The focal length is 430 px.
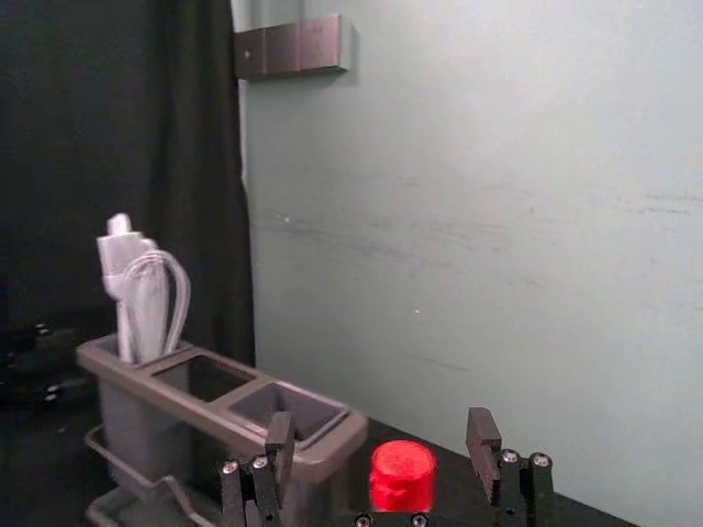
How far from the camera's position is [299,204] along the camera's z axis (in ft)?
3.016

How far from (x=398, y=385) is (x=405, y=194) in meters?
0.376

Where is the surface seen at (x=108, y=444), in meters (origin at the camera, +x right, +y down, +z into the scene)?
(-0.201, 0.149, 0.355)

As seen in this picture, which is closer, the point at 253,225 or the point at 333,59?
the point at 333,59

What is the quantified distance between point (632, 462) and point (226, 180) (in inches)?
35.51

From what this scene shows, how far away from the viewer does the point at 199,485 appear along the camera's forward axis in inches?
16.32

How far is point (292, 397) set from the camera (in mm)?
289

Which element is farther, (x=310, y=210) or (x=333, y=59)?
(x=310, y=210)

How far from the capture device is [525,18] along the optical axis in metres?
0.622

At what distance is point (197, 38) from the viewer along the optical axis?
85.8cm

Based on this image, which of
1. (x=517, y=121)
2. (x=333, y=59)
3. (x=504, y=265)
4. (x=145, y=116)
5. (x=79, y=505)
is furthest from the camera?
(x=145, y=116)

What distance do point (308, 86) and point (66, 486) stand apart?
0.740m

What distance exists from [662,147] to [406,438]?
50.1cm

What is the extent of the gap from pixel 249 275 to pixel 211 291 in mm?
95

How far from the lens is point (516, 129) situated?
657mm

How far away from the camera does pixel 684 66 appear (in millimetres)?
537

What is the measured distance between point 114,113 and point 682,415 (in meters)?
1.057

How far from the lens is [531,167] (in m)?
0.657

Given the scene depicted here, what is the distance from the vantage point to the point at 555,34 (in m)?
0.605

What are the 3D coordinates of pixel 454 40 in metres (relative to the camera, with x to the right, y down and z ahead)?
(0.164, -0.357, 0.683)

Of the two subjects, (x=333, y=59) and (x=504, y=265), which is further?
(x=333, y=59)

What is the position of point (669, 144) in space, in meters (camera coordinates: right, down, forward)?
(0.416, -0.157, 0.559)

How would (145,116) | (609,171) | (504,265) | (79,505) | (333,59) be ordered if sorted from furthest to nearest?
(145,116)
(333,59)
(504,265)
(609,171)
(79,505)
